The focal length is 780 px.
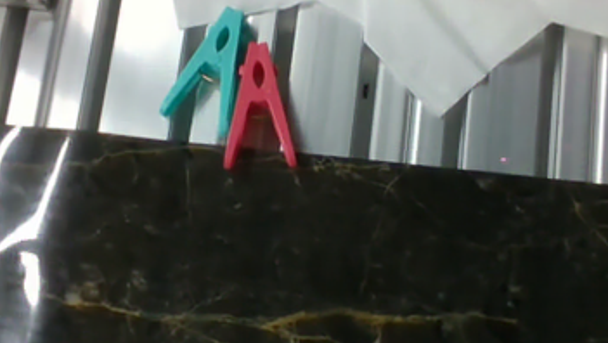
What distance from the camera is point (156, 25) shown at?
0.349 meters

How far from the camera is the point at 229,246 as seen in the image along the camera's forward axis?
331 mm

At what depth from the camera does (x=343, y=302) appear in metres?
0.328

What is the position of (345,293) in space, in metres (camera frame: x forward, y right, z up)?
(0.328, 0.017, -0.051)

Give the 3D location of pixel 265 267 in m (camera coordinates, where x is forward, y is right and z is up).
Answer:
(0.330, -0.016, -0.040)

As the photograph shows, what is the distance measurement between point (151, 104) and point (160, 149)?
0.069 ft

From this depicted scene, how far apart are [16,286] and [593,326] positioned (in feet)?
0.787

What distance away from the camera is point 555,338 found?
326mm

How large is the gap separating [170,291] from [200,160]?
57 millimetres

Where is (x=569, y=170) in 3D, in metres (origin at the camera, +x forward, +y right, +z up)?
(0.339, 0.114, 0.000)

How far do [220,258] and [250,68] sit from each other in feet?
0.269

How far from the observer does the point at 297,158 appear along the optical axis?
33.8cm

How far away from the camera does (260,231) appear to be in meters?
0.332

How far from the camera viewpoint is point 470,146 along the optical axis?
0.340m

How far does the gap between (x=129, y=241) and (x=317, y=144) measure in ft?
0.297

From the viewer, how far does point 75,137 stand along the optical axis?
339mm

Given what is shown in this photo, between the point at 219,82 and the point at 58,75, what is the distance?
7.2 centimetres

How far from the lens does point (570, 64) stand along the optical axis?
0.347 metres
